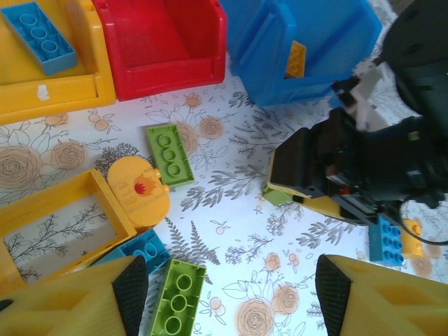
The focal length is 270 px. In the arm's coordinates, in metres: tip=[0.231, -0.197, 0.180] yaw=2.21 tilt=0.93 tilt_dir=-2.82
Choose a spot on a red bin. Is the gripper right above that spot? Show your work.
Red bin: pixel (169, 78)
Spot straight below the gripper: (157, 280)
Gap right in the picture ≈ -0.011 m (as if seen from straight overhead; perspective puts the point's pixel right of the landing spot)
Gap up in the picture ≈ 0.184 m
Picture right, in the arm's axes = (cos(yaw), sin(yaw)) = (cos(2.21), sin(2.21)) = (-0.597, 0.803)
Picture up, in the arm's axes = (-sin(yaw), cos(yaw)) = (-0.803, -0.597)
Move = gap right × picture right + gap up × picture up = -0.011 × (-0.597, 0.803) + 0.184 × (-0.803, -0.597) = (-0.141, -0.119) m
New position = tip + move = (0.231, -0.197) + (-0.141, -0.119) = (0.090, -0.316) m
Distance to move = √((-0.141)² + (-0.119)²) = 0.185 m
Lined up (within 0.02 m)? 0.185 ≥ 0.02, so no
